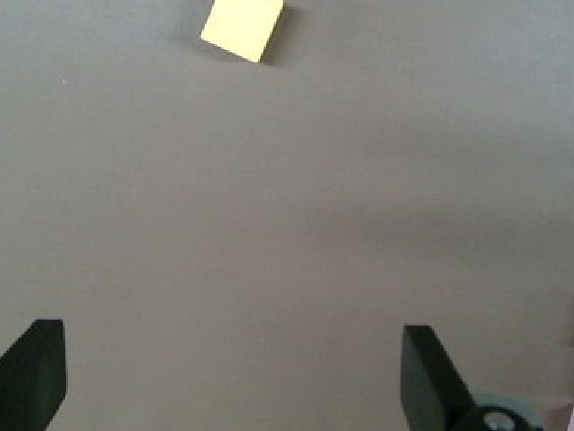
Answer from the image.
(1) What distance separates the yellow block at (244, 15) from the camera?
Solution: The yellow block at (244, 15) sits about 53.4cm away.
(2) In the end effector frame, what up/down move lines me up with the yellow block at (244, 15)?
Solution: Should be 14.4cm up.
